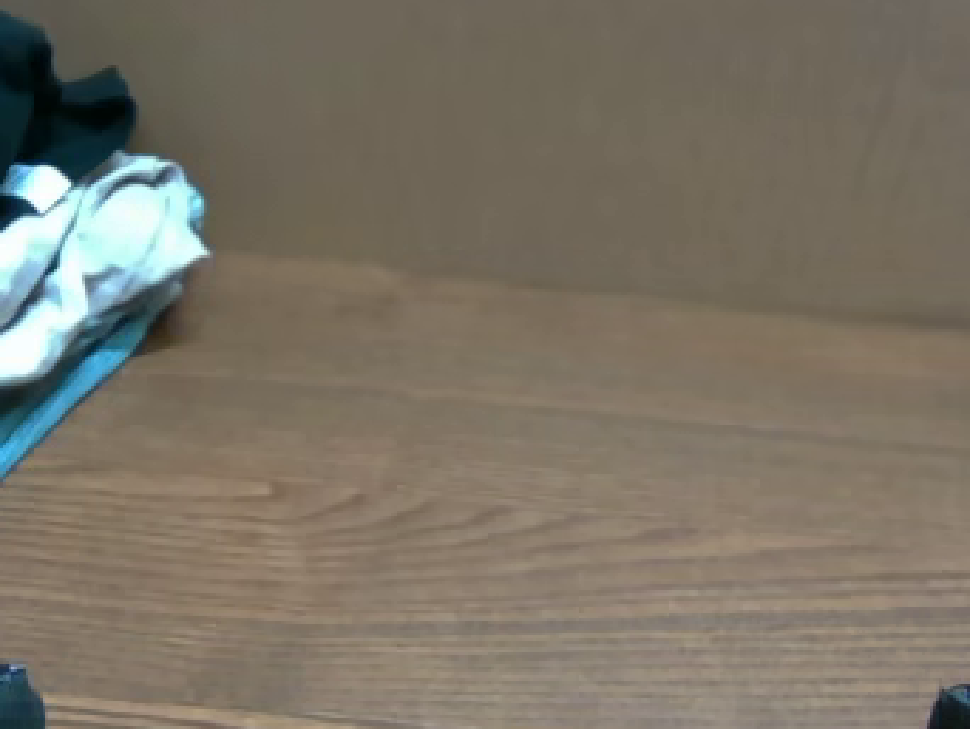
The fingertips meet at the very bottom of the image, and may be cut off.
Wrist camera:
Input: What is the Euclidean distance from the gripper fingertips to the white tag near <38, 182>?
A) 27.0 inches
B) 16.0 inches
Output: B
